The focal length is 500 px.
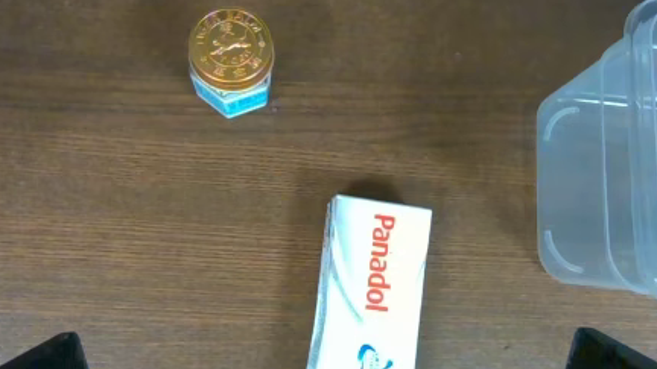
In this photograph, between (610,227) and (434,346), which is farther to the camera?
(434,346)

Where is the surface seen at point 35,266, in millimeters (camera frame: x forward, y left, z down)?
(251, 149, 42)

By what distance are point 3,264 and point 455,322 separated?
0.24 meters

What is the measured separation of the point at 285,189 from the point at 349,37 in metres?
0.10

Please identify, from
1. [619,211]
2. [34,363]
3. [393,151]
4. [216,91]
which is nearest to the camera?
[34,363]

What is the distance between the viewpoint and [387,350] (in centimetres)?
23.5

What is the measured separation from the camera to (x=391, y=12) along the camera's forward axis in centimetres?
30.3

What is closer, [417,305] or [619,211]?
[619,211]

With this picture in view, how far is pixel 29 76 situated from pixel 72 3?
0.158ft

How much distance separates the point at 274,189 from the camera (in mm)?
274

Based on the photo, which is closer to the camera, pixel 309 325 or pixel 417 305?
pixel 417 305

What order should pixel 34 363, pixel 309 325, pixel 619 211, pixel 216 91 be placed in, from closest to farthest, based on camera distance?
1. pixel 34 363
2. pixel 619 211
3. pixel 216 91
4. pixel 309 325

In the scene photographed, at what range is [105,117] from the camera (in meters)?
0.27

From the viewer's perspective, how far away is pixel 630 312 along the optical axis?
0.29 meters

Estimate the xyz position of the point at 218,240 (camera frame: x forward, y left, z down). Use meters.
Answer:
(0.265, 0.059, 0.030)

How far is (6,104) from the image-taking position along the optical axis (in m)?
0.26

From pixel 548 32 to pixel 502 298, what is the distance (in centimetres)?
17.2

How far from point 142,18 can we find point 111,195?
0.336 feet

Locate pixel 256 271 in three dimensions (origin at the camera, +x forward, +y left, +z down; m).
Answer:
(0.264, 0.038, 0.046)

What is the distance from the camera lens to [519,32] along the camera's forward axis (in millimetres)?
312

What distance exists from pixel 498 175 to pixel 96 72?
23.6 centimetres

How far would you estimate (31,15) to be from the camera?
0.27 meters

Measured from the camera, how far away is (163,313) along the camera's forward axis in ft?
0.83
